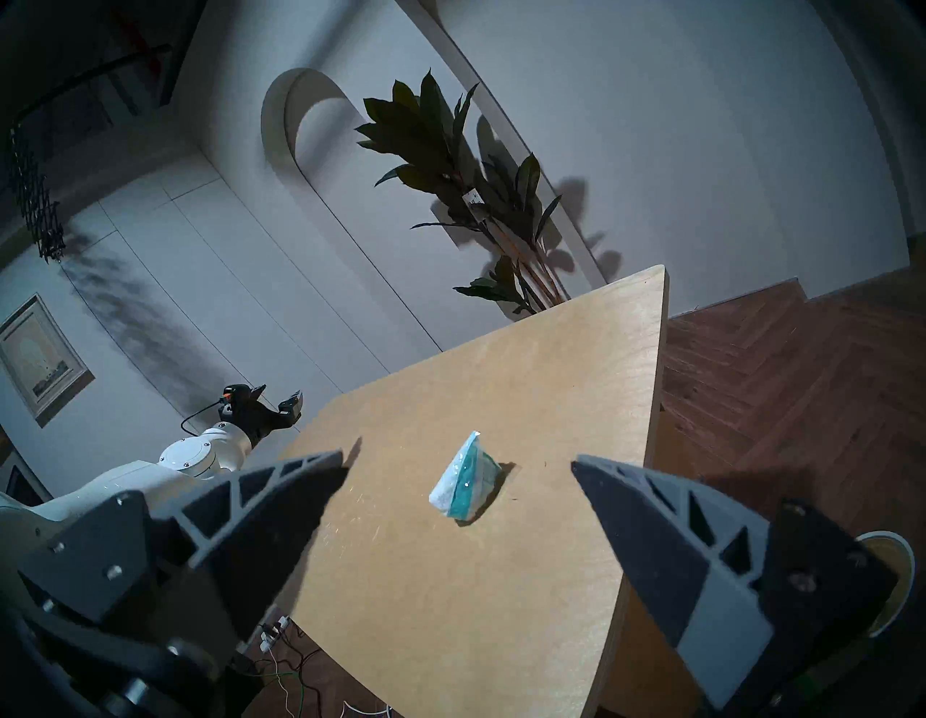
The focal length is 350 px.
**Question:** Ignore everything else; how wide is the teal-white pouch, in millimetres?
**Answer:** 48 millimetres

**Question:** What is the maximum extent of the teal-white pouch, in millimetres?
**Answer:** 72 millimetres

